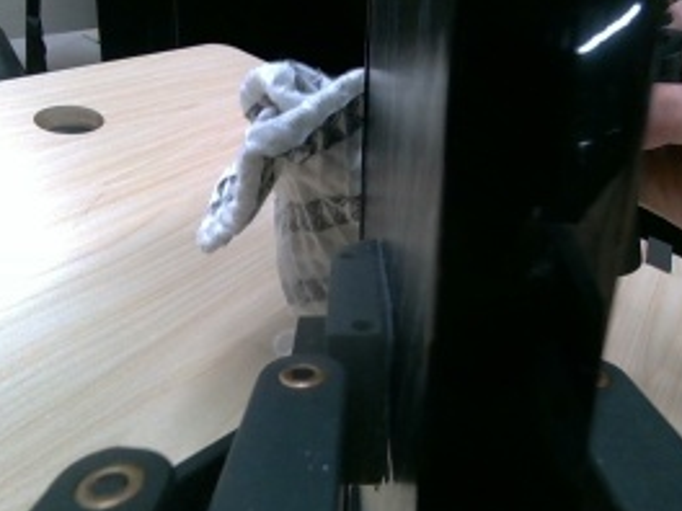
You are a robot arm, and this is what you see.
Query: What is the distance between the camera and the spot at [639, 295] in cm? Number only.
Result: 40.7
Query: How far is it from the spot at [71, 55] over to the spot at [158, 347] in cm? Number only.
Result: 157.7
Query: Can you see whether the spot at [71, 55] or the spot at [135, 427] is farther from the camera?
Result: spot at [71, 55]
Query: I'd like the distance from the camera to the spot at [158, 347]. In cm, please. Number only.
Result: 28.4
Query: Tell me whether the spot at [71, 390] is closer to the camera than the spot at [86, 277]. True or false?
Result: True
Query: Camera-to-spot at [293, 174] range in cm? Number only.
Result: 21.3
